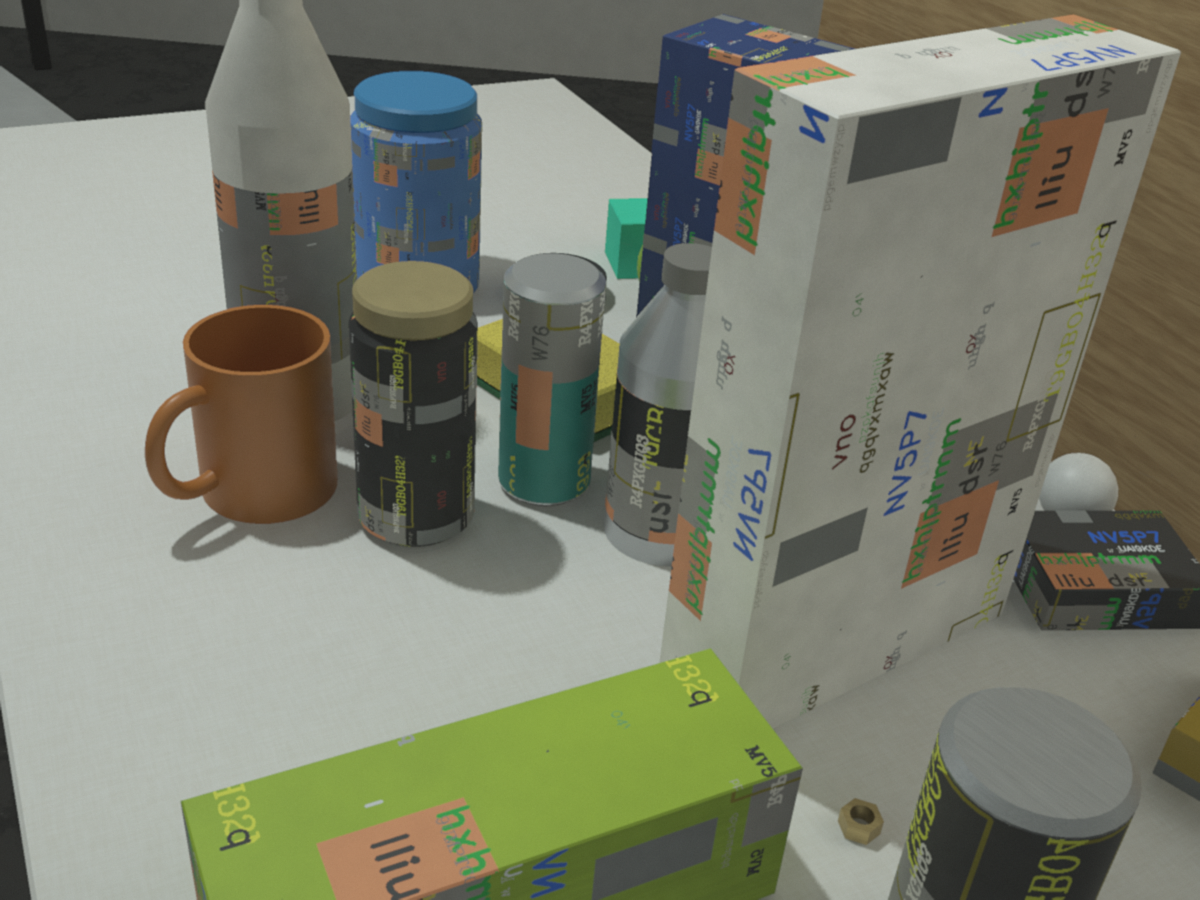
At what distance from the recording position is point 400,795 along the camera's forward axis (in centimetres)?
45.7

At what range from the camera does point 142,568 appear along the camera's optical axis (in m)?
0.66

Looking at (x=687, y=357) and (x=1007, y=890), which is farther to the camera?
(x=687, y=357)

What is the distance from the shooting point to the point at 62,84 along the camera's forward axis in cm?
343.9

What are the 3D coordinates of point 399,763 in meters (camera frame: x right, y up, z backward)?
(-0.072, -0.113, -0.469)

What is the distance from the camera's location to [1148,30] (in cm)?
107.3

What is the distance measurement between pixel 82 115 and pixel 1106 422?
284.1cm

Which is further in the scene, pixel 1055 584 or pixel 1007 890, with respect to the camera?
pixel 1055 584

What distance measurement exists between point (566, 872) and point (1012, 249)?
29.2 centimetres

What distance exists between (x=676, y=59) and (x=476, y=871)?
477 mm

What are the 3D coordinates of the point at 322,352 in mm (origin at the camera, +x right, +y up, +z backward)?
(-143, 50, -669)

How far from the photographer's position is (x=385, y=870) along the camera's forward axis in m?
0.43

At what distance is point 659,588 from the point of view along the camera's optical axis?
676 mm

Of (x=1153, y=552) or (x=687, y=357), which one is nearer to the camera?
(x=687, y=357)

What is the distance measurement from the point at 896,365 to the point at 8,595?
0.44m

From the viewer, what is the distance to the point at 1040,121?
482 millimetres

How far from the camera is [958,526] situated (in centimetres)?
60.2
